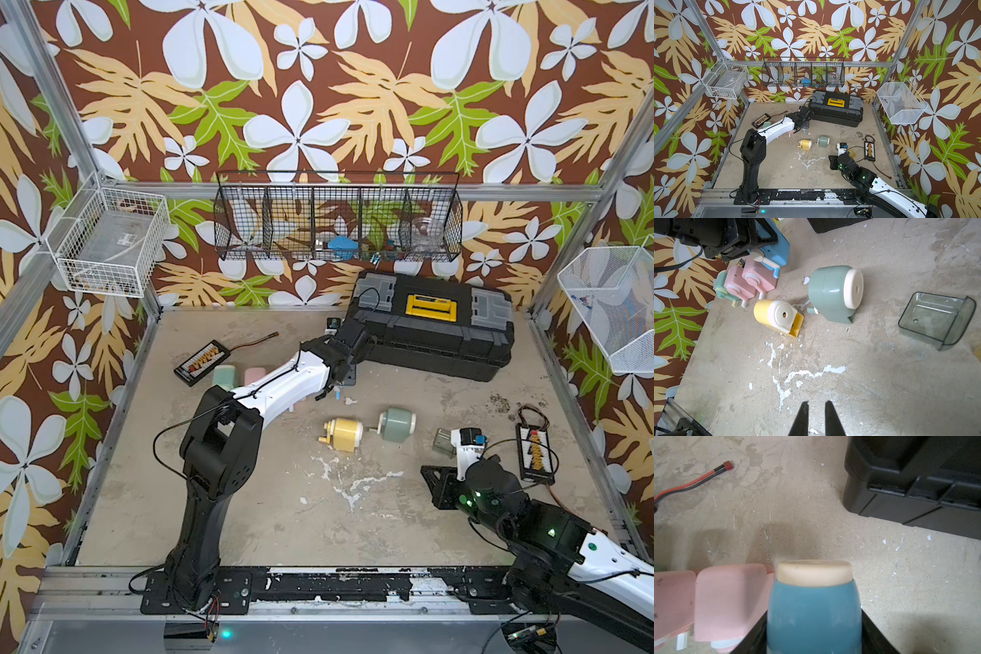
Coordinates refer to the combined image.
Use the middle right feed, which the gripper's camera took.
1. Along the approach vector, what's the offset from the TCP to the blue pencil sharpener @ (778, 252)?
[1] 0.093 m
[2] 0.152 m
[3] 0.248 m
[3] 0.248 m
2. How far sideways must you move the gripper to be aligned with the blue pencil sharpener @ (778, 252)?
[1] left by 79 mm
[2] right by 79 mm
[1] left by 79 mm
